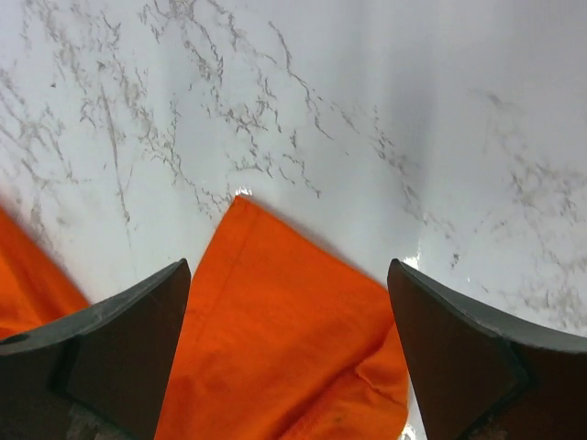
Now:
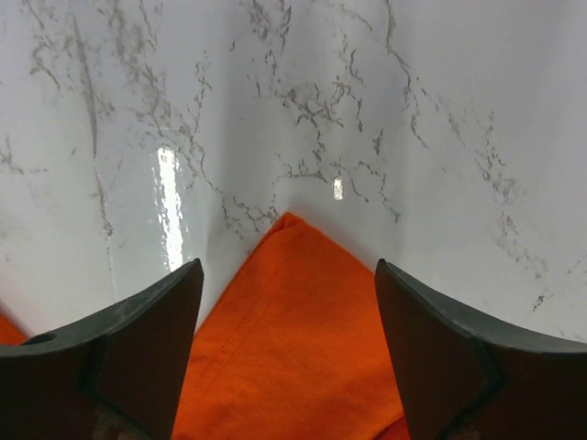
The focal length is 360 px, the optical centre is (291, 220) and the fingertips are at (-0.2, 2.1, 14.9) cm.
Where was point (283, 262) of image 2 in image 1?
[240, 234]
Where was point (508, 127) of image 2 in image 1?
[390, 116]
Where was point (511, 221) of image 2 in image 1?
[411, 190]
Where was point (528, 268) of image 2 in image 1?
[437, 229]
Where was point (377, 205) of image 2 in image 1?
[301, 185]
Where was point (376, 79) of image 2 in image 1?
[284, 94]
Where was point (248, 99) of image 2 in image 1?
[203, 120]
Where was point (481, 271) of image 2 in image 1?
[396, 234]
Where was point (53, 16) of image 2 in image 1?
[91, 85]
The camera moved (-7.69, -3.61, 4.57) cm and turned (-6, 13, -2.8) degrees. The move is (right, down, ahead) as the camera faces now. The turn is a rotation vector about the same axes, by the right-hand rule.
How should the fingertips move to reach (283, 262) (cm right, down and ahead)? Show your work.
Match in image 1: (240, 234)
Lens distortion: small
Without the rotation = (240, 234) rotated by (6, -13, 2.8) degrees = (152, 191)
Parallax in x = 152 − 283 = -131 px
Pixels from centre = 152 − 291 = -139 px
Depth = (focal length × move right − pixels from centre × move ahead) / parallax = (360 × (-7.69) − (-139) × 4.57) / (-131) = (-2768.4 − (-635.23)) / (-131) = -2133.17 / (-131) = 16.3 cm
Right of the camera = (x − centre x) × depth / focal length = (283 − 291) × 16.3 / 360 = -0.4 cm
Down from the camera = (y − centre y) × depth / focal length = (262 − 220) × 16.3 / 360 = 1.9 cm
Offset = (right, down, depth) − fingertips = (-0.4, 1.9, 16.3) − (-0.2, 2.1, 14.9) = (-0.2, -0.2, 1.4) cm
Between the fingers? maybe
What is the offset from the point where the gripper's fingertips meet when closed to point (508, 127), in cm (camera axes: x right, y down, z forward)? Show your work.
Match in image 1: (390, 116)
Lens distortion: small
Without the rotation = (390, 116) rotated by (6, -13, 2.8) degrees = (314, 81)
Parallax in x = 314 − 508 = -194 px
Pixels from centre = 314 − 291 = 23 px
Depth = (focal length × move right − pixels from centre × move ahead) / parallax = (360 × (-7.69) − 23 × 4.57) / (-194) = (-2768.4 − 105.11) / (-194) = -2873.51 / (-194) = 14.8 cm
Right of the camera = (x − centre x) × depth / focal length = (508 − 291) × 14.8 / 360 = 8.9 cm
Down from the camera = (y − centre y) × depth / focal length = (127 − 220) × 14.8 / 360 = -3.8 cm
Offset = (right, down, depth) − fingertips = (8.9, -3.8, 14.8) − (-0.2, 2.1, 14.9) = (9.1, -5.9, -0.1) cm
Between the fingers? no
